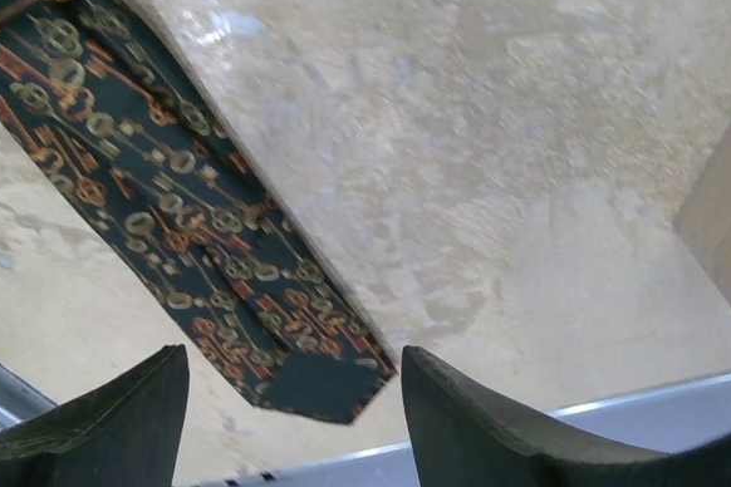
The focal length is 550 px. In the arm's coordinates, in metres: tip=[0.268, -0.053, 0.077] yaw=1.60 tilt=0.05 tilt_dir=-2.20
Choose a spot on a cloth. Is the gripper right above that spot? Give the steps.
Cloth: at (79, 80)
Spot straight below the gripper: (301, 188)
Offset right in the picture ≈ -0.069 m
Offset up in the picture ≈ 0.044 m
Picture right, in the arm's axes = (cos(yaw), sin(yaw)) = (cos(1.60), sin(1.60)) = (-0.029, 1.000)
Picture up, in the arm's axes = (-sin(yaw), cos(yaw)) = (-1.000, -0.029)
Move = offset right × picture right + offset up × picture up = -0.069 × (-0.029, 1.000) + 0.044 × (-1.000, -0.029) = (-0.042, -0.070) m
New position = tip + move = (0.268, -0.053) + (-0.042, -0.070) = (0.226, -0.123) m
Distance to move = √((-0.042)² + (-0.070)²) = 0.082 m
Lined up (within 0.02 m)? 0.082 ≥ 0.02, so no
